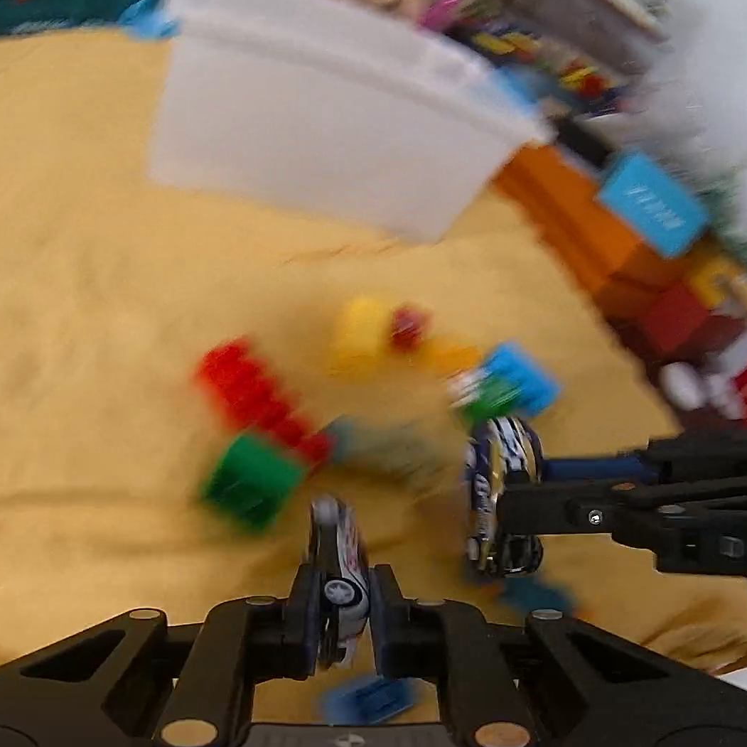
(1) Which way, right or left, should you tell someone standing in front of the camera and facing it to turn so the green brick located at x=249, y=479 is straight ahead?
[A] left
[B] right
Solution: B
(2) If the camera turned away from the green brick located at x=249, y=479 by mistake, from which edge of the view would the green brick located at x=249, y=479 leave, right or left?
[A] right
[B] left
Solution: B
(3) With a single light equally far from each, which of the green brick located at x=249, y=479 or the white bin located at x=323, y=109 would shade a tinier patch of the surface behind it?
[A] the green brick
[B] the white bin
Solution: A
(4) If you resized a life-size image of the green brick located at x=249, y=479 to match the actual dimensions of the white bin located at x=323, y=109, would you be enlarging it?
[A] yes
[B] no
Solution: A
